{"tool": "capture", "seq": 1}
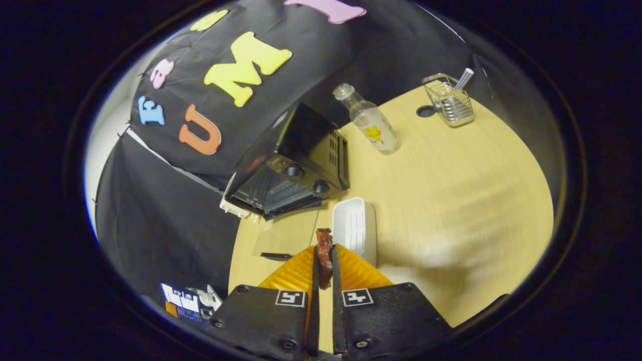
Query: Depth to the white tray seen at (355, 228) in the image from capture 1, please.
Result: Approximately 281mm.
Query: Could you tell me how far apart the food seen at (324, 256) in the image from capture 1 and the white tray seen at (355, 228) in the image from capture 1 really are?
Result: 175mm or so.
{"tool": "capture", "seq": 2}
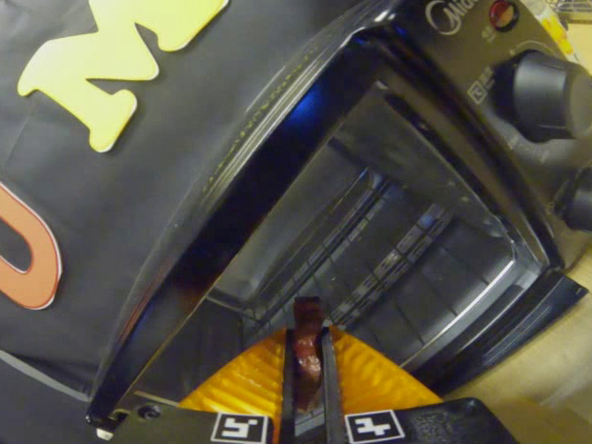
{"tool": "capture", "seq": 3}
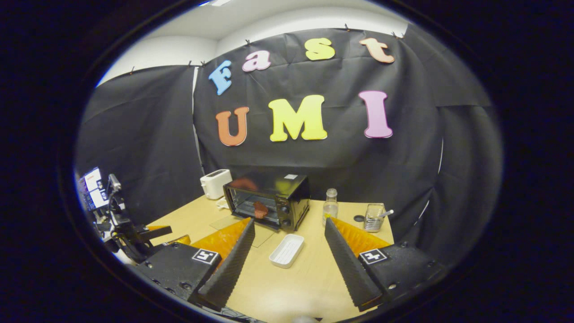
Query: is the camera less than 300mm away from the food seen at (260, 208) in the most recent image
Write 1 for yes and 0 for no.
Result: 0
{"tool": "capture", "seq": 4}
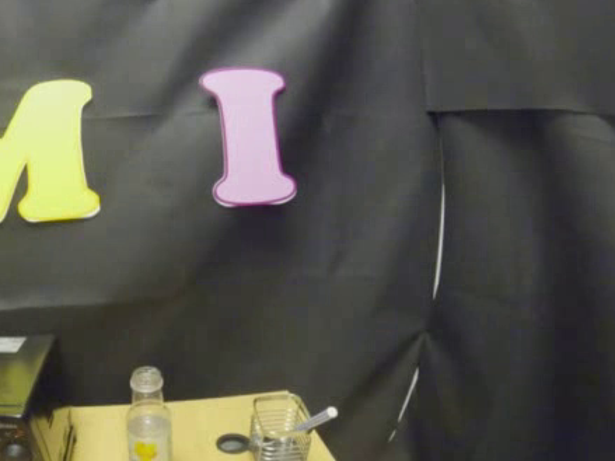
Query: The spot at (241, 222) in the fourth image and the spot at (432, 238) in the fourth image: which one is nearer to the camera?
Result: The spot at (241, 222) in the fourth image is in front.
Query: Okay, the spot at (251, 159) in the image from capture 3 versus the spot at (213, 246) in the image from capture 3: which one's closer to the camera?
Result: The spot at (213, 246) in the image from capture 3 is nearer the lens.
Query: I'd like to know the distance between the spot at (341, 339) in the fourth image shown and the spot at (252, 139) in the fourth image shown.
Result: Around 512mm.
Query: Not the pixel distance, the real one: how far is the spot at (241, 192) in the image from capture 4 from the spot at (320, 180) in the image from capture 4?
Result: ~173mm
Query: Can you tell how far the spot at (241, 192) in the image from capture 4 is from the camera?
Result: Estimated at 848mm.
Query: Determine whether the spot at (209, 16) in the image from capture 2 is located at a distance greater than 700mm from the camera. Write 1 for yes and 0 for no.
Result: 0
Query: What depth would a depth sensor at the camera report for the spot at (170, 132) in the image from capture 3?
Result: The spot at (170, 132) in the image from capture 3 sits about 829mm away.
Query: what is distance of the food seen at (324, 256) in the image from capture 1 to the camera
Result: The depth is 119mm.
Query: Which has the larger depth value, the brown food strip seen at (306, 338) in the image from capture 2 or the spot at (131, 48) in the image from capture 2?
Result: The spot at (131, 48) in the image from capture 2 is further.
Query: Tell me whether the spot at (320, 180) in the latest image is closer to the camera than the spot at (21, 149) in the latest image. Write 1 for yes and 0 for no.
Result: 0
